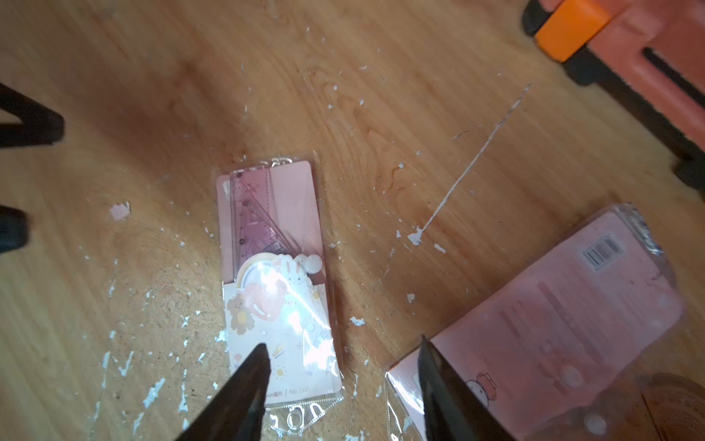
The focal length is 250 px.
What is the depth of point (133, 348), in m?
0.183
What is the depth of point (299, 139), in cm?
21.5
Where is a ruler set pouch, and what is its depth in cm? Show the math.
Position in the image: (275, 287)
Endpoints: (224, 303), (328, 292)
Size in pixels = √((328 − 224)² + (303 − 292)²) = 105 px
Physical size ≈ 8.0 cm
Depth = focal length × physical size / size in pixels = 250 × 8.0 / 105 = 19.0 cm
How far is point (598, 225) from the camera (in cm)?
19.6
